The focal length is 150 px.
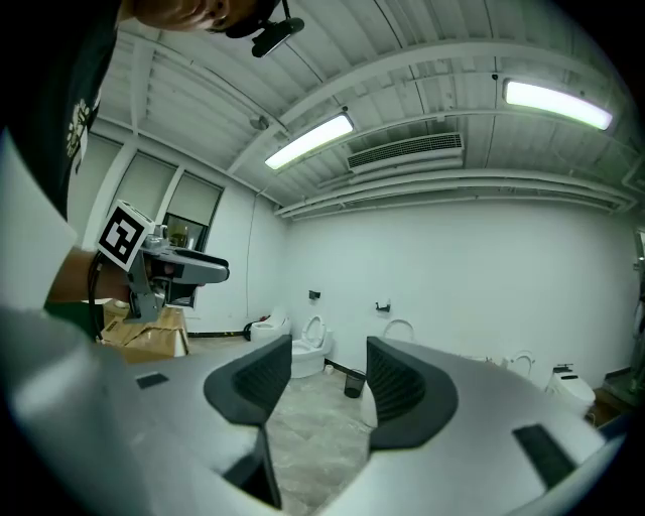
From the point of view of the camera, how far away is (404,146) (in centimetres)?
130.2

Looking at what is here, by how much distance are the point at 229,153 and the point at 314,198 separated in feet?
5.24

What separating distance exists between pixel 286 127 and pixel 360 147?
0.87m

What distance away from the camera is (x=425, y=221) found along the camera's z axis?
1.74m

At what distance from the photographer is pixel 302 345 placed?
5.899 feet

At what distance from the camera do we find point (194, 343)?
1570 mm

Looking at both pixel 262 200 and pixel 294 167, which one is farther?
pixel 262 200

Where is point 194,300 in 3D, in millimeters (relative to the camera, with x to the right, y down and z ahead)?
(-2128, 636, 2005)

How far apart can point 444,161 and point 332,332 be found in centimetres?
270.8

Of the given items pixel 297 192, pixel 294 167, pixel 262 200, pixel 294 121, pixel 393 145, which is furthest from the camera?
pixel 262 200

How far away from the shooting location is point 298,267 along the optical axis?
2.96 metres

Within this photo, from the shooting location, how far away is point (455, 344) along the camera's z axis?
1295 mm

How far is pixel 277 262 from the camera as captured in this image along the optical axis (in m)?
3.29

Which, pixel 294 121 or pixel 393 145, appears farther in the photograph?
pixel 393 145

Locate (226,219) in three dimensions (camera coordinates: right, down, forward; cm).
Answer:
(-173.5, -76.3, 238.0)

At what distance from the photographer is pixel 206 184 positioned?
2134mm

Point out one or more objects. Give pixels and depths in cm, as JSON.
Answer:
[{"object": "small black bin", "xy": [353, 385], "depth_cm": 137.2}]

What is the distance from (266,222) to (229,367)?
331.9 centimetres
